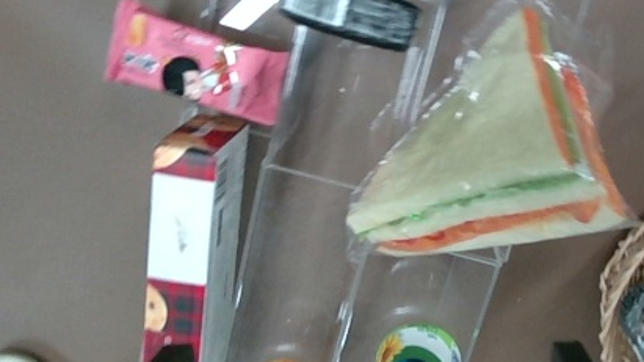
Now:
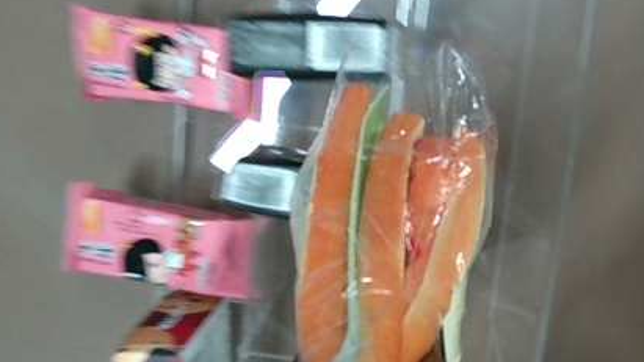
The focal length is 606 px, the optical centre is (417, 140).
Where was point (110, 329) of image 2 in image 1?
[132, 146]
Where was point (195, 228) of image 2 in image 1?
[233, 52]
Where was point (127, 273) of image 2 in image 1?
[164, 87]
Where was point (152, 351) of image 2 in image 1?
[188, 149]
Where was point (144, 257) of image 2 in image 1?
[183, 74]
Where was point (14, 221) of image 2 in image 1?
[50, 37]
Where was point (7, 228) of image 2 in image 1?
[41, 42]
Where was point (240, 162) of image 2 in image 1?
out of view
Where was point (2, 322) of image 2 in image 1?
[28, 130]
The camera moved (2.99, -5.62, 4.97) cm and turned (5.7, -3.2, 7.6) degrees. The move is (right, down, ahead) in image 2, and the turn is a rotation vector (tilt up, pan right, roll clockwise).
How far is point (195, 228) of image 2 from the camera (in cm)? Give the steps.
Match in image 1: (233, 52)
Lens distortion: small
Corrected for the turn = (233, 52) rotated by (-5.7, 3.2, -7.6) degrees = (265, 136)
Parallax in y = 136 - 228 = -92 px
Pixels from centre = 136 - 140 = -4 px
Depth = (focal length * move down - pixels from centre * move ahead) / parallax = (606 * (-5.62) - (-4) * 4.97) / (-92) = (-3405.72 - (-19.88)) / (-92) = -3385.84 / (-92) = 36.8 cm
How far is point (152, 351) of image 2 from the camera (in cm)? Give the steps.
Match in image 1: (188, 149)
Lens distortion: small
Corrected for the turn = (188, 149) rotated by (-5.7, 3.2, -7.6) degrees = (231, 236)
Parallax in y = 236 - 351 = -115 px
Pixels from centre = 236 - 140 = 96 px
Depth = (focal length * move down - pixels from centre * move ahead) / parallax = (606 * (-5.62) - 96 * 4.97) / (-115) = (-3405.72 - 477.12) / (-115) = -3882.84 / (-115) = 33.8 cm
